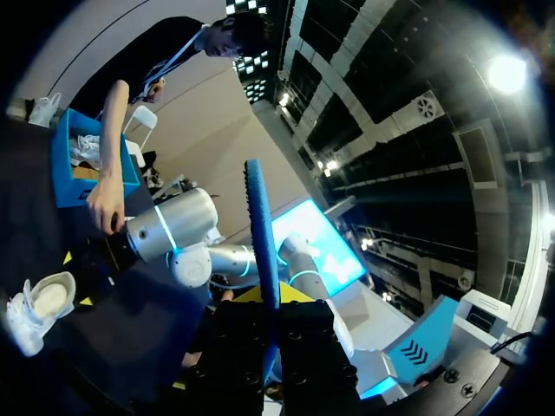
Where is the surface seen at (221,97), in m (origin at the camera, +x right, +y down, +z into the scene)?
(-0.744, -1.572, 2.083)

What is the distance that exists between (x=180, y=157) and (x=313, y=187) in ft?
21.315

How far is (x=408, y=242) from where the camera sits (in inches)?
209.17

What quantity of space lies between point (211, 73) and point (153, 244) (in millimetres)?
2431

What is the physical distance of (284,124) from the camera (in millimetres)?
7923

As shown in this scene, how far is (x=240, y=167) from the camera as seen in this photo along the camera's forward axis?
2370mm

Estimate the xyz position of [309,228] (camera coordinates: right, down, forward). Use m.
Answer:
(0.343, 0.167, 1.873)

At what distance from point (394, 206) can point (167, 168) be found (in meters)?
6.483

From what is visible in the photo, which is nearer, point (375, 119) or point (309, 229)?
point (309, 229)

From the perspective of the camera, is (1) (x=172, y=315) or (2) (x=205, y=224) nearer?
(2) (x=205, y=224)

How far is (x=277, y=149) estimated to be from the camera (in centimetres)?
239.3

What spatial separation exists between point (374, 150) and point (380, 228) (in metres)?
3.191

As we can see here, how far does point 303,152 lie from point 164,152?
6.766 meters

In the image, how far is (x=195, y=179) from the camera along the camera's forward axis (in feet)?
7.727

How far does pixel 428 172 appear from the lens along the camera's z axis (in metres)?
3.597

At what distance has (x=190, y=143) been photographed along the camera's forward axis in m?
2.335

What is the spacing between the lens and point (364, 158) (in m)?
5.704

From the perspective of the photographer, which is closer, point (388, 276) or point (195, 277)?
point (195, 277)

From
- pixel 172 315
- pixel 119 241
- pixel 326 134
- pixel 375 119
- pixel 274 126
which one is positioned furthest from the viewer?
pixel 274 126

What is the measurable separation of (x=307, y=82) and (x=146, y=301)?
7.478 meters

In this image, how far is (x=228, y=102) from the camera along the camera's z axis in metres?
2.178

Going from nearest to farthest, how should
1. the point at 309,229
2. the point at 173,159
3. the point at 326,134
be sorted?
the point at 309,229
the point at 173,159
the point at 326,134

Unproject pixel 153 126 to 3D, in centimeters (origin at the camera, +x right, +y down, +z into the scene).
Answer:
(-130.6, -90.7, 147.6)
